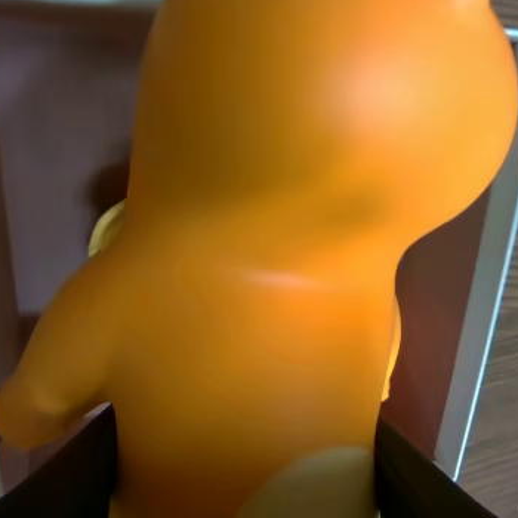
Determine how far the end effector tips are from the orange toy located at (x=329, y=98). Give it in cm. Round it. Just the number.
7

